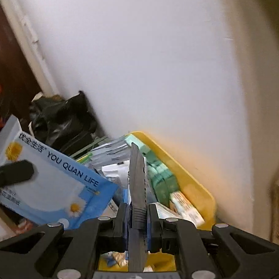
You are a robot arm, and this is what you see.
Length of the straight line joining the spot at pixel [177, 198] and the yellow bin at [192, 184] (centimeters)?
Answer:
Around 5.9 cm.
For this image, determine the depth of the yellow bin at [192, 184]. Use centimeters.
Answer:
Around 31.8 cm.
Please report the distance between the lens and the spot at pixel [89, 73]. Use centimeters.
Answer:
Around 62.9 cm.
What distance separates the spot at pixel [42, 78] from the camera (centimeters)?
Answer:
Around 166.2 cm.
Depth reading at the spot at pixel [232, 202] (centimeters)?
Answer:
Around 29.1 cm.
